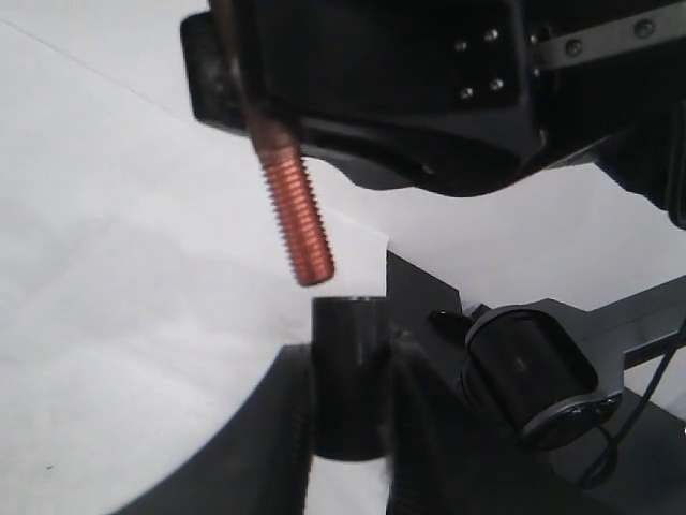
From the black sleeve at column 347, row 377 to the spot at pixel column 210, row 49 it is 2.9 in.
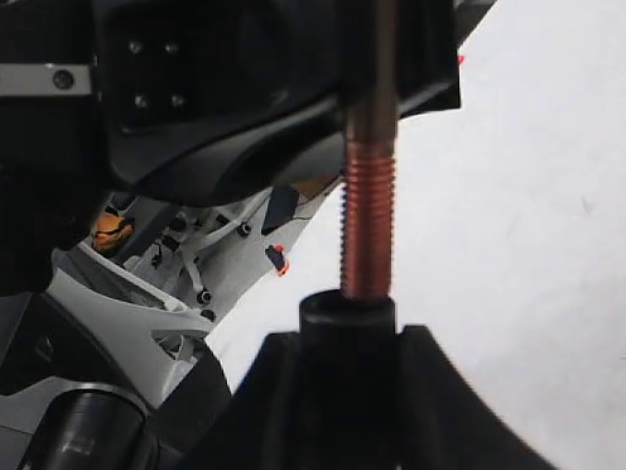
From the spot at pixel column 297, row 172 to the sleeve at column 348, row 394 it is 2.4 in.
